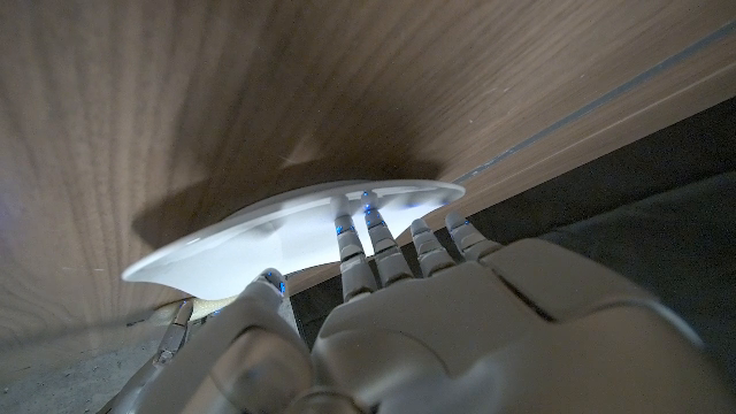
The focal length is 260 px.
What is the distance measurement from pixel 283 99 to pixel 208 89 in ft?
0.07

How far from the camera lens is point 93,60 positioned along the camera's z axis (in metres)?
0.06

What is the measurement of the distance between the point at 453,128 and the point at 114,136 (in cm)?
14.9

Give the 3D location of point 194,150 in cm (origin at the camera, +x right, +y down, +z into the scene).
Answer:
(-6.6, -2.3, 10.1)

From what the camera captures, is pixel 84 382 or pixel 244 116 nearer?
pixel 244 116

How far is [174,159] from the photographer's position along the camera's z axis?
102 mm

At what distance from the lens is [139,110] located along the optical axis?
78 millimetres

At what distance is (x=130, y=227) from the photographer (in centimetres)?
14.2

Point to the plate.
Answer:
(240, 240)

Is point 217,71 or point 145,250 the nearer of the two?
point 217,71

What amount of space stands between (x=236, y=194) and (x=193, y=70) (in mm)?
79

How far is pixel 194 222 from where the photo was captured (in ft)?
0.52

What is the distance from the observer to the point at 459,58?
9.7cm

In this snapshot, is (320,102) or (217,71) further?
(320,102)

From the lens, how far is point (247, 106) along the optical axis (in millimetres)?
89

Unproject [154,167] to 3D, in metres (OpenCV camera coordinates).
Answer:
(-0.084, -0.017, 0.103)

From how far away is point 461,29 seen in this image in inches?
3.35

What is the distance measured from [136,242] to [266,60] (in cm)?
15.3
